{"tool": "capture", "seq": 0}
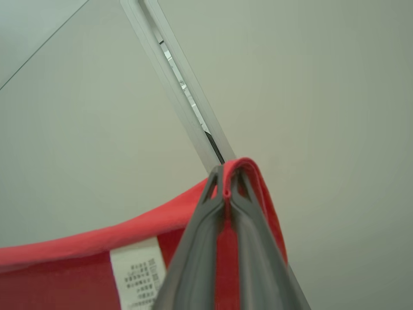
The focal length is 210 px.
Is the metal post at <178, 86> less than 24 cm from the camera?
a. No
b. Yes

a. No

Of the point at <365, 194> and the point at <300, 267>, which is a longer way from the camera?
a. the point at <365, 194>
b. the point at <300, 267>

b. the point at <300, 267>

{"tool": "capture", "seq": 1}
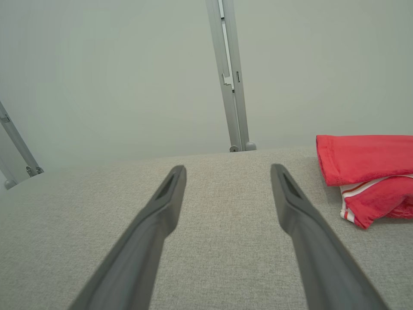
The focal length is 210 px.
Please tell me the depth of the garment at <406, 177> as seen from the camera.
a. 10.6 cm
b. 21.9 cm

b. 21.9 cm

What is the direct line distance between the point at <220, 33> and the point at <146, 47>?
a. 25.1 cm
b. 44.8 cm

a. 25.1 cm

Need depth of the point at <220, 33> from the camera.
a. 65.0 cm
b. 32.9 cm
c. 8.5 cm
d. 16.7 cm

a. 65.0 cm

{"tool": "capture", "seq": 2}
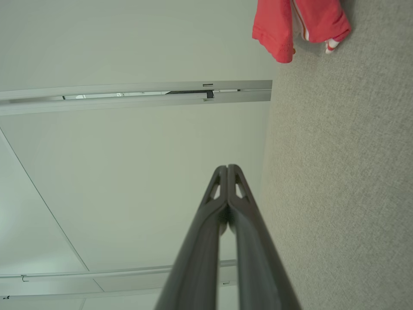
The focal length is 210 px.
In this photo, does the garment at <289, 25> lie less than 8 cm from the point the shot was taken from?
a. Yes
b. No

b. No

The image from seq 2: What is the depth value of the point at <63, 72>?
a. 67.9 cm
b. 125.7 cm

a. 67.9 cm

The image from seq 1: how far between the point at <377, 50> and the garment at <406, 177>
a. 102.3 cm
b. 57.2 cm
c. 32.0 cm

b. 57.2 cm

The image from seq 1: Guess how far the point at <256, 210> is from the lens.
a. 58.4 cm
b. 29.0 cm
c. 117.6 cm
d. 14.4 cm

b. 29.0 cm

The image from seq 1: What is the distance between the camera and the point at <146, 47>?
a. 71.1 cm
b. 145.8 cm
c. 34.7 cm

a. 71.1 cm

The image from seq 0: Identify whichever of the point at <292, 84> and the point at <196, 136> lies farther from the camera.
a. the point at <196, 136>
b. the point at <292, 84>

a. the point at <196, 136>

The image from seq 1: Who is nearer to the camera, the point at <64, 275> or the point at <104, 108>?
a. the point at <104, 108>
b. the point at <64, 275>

b. the point at <64, 275>

